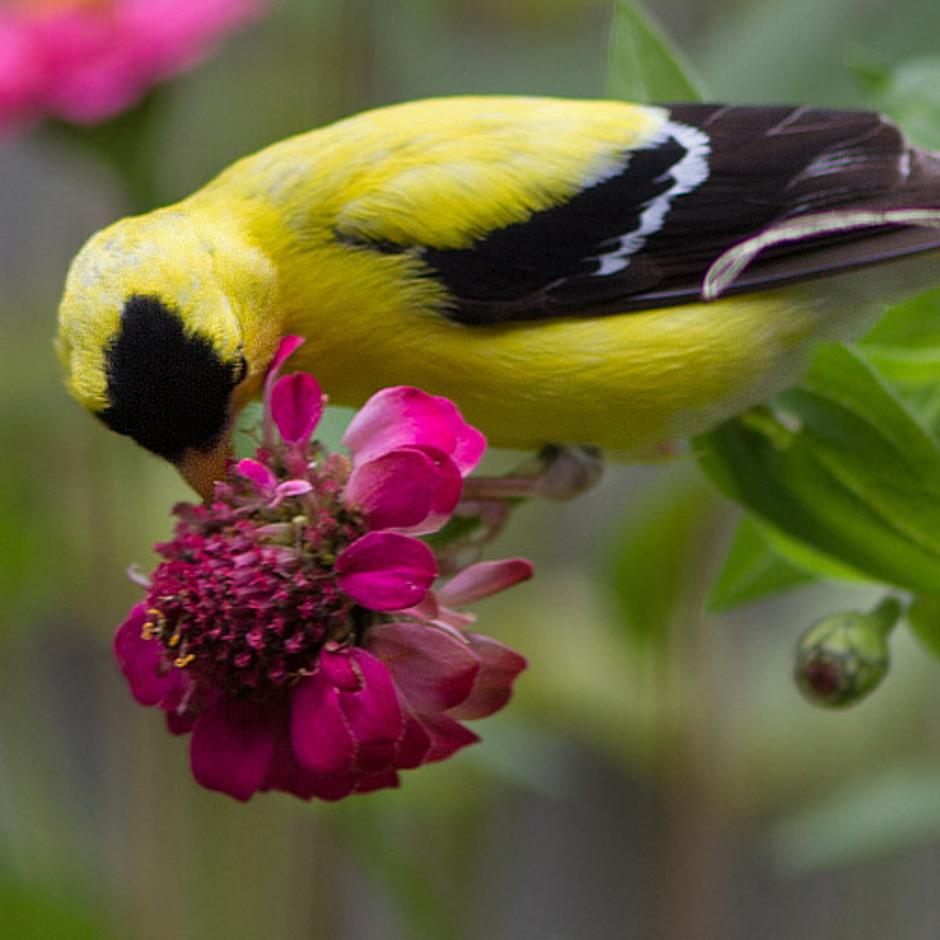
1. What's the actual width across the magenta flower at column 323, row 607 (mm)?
approximately 40 millimetres
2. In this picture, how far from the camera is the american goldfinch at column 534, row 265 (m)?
approximately 0.25 metres
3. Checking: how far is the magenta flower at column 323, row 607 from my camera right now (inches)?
approximately 9 inches
